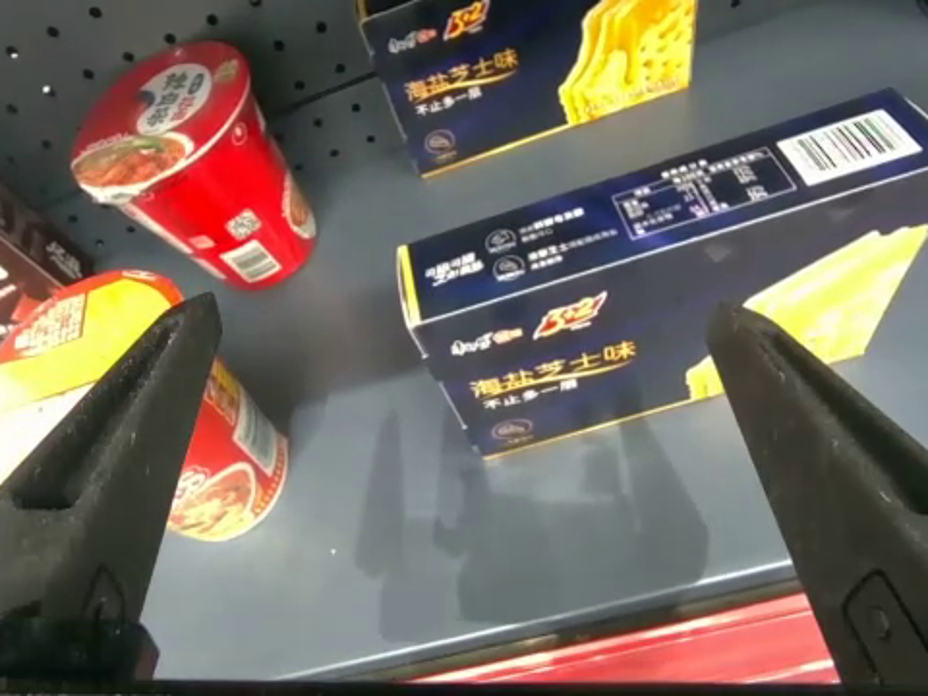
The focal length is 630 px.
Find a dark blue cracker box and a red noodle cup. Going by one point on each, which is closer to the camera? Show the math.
Dark blue cracker box: pixel (501, 70), depth ≈ 32.9 cm
Red noodle cup: pixel (174, 155), depth ≈ 28.1 cm
Depths: 28.1 < 32.9
Answer: red noodle cup
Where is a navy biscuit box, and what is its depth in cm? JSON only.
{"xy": [561, 296], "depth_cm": 19.3}
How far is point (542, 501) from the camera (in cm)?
26.4
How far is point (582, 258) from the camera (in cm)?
18.9
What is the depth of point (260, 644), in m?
0.268
